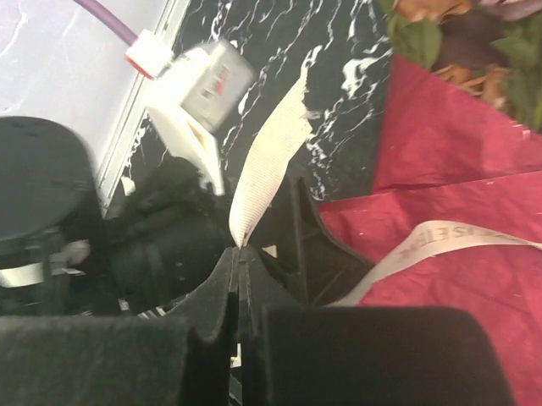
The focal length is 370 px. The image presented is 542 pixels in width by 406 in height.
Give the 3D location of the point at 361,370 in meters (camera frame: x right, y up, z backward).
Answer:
(0.007, -0.014, -0.031)

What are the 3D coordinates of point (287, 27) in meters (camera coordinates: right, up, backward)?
(0.017, 0.194, -0.408)

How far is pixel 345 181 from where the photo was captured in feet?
1.21

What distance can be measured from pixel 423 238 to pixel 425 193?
0.110 feet

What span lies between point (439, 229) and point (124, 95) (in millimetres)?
501

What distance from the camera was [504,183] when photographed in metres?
0.26

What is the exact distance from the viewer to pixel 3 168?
0.369 feet

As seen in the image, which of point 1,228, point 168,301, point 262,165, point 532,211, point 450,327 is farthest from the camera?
point 532,211

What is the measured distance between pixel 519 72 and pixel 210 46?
0.721 feet

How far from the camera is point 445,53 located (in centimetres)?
29.1

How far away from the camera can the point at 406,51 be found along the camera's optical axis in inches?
12.17

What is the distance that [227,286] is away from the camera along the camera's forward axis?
0.317 ft

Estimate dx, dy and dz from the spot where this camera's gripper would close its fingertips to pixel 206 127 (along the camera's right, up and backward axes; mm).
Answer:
(-13, 56, -28)

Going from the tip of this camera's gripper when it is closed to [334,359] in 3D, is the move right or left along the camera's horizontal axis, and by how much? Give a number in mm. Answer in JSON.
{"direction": "right", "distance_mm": 24}

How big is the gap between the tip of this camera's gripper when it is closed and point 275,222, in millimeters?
45

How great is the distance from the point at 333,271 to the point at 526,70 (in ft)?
0.64

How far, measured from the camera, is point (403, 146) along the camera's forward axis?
30.0cm

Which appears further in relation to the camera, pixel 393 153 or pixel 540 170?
pixel 393 153

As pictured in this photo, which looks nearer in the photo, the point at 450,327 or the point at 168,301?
the point at 450,327

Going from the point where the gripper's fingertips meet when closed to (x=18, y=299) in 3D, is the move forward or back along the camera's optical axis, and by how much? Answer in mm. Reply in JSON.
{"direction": "back", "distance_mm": 18}

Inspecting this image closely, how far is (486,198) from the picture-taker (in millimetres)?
264

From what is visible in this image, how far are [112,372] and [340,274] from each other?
20.1cm

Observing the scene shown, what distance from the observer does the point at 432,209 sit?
0.28 m

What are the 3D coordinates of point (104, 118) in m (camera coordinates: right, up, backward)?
(-0.270, 0.137, -0.577)

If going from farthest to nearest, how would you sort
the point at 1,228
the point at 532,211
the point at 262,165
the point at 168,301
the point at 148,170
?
the point at 148,170
the point at 532,211
the point at 168,301
the point at 262,165
the point at 1,228

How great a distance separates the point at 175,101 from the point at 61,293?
3.71 inches

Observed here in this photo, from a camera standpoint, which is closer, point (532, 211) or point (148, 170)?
point (532, 211)
